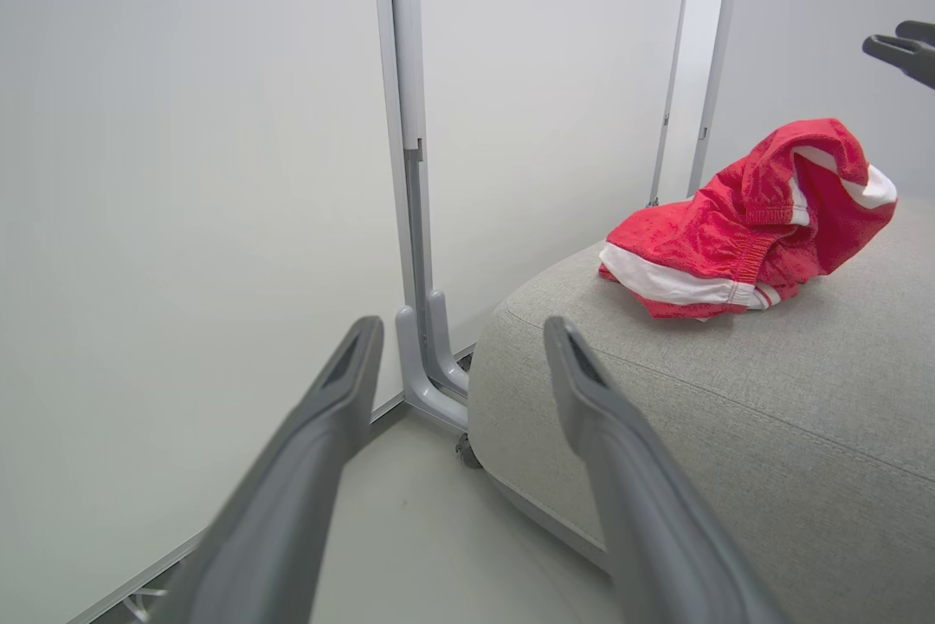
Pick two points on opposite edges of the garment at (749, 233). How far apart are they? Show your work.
Real size ≈ 13.4 cm
Endpoints: (715, 175), (787, 298)
Apparent size = √((787 - 715)² + (298 - 175)²) = 143 px
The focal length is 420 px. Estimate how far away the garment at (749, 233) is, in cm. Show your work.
Depth = focal length × real size / apparent size = 420 × 13.4 / 143 = 39.4 cm
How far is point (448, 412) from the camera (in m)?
0.716
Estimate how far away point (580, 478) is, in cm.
42.7
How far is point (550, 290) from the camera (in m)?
0.497
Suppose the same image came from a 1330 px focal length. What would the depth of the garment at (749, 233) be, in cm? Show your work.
Depth = focal length × real size / apparent size = 1330 × 13.4 / 143 = 124.6 cm
